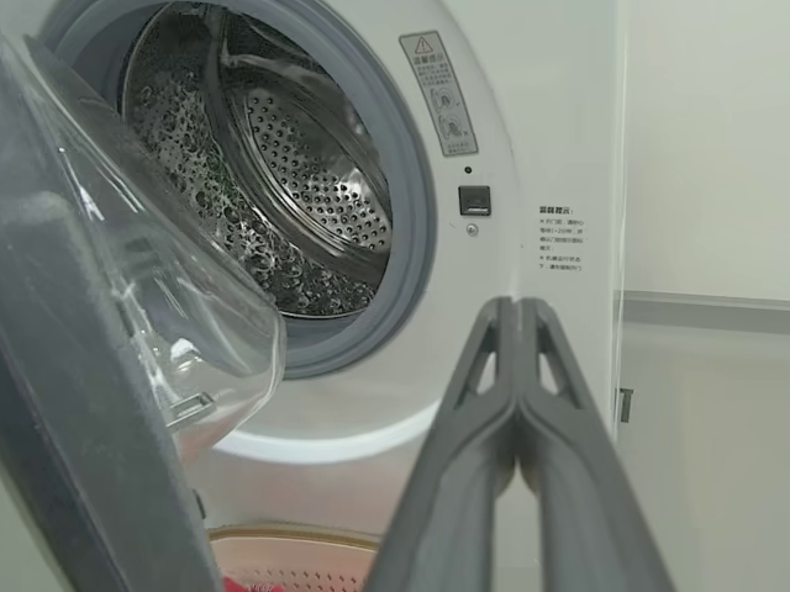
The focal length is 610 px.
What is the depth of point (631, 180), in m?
0.881
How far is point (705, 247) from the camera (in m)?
0.902
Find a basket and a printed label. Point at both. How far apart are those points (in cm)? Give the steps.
Basket: pixel (311, 561), depth ≈ 49.4 cm
Printed label: pixel (421, 43), depth ≈ 32.6 cm
Gap in the image plane ≈ 37.8 cm
Depth gap = 49.4 - 32.6 = 16.8 cm
Straight-line distance = √(gap in the image plane² + depth gap²) = √(37.8² + 16.8²) = 41.4 cm
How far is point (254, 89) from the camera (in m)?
0.641
